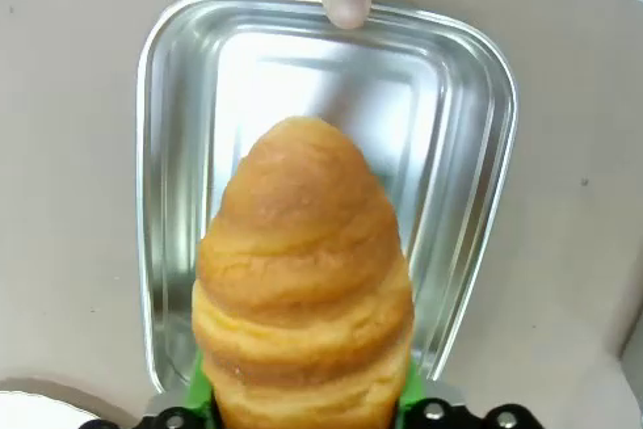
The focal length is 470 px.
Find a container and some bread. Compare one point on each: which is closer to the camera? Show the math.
Container: pixel (156, 167), depth ≈ 17.1 cm
Bread: pixel (302, 310), depth ≈ 9.5 cm
Compare the depths: 9.5 < 17.1
Closer to the camera: bread
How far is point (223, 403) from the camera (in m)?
0.112
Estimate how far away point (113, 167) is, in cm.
22.4
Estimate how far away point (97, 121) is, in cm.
21.4
